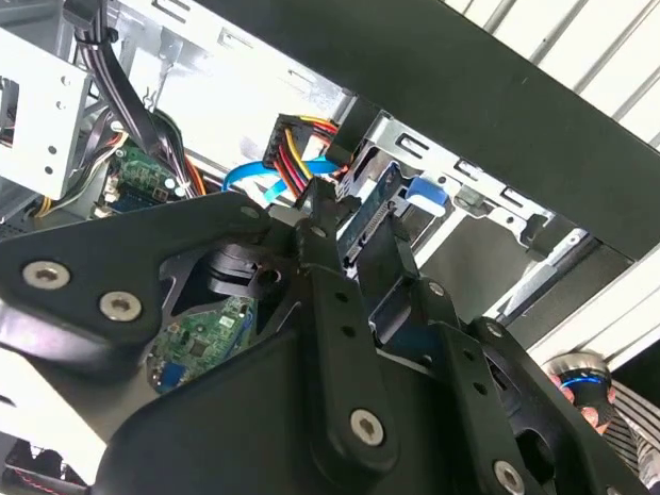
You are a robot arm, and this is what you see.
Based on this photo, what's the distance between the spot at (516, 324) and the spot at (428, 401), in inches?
4.8 in
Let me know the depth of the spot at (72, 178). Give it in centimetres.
33.9 cm
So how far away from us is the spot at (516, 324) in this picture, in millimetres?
191 mm
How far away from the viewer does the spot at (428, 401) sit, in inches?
3.4 in
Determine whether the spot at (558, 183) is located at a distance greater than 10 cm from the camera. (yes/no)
yes
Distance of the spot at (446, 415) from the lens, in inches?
3.3 in
